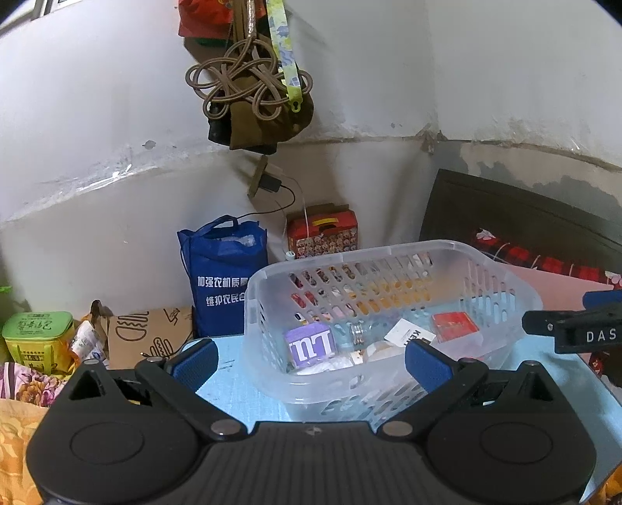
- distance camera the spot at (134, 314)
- 0.835 m
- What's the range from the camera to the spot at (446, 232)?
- 1.144 m
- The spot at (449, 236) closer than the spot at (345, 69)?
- No
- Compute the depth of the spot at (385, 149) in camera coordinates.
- 1.042 m
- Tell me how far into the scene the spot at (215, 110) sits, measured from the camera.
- 0.573 m
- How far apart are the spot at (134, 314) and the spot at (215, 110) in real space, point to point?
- 0.683 m
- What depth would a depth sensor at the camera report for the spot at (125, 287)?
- 0.798 m
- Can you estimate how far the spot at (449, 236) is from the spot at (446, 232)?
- 0.025 m
